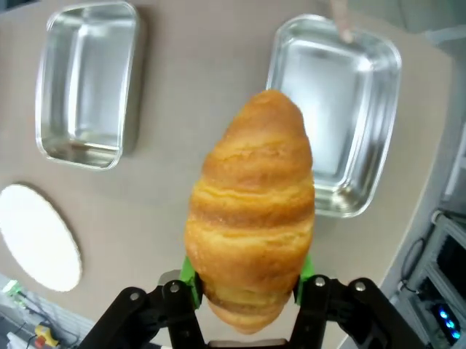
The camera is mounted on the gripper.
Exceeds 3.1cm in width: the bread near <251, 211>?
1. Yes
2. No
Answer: 1
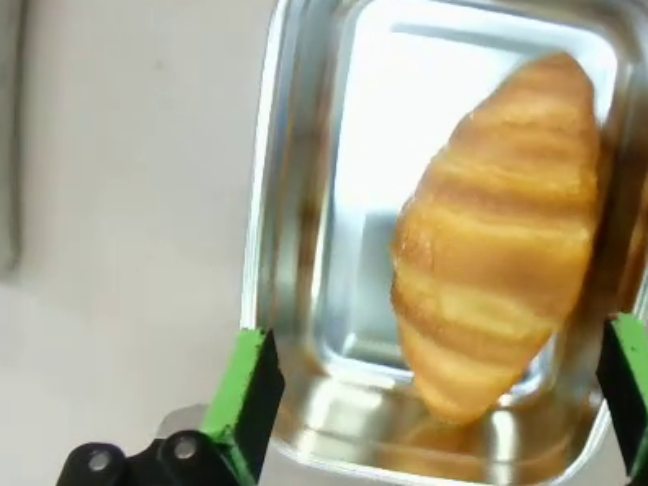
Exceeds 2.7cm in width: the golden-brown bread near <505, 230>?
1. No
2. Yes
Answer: 2
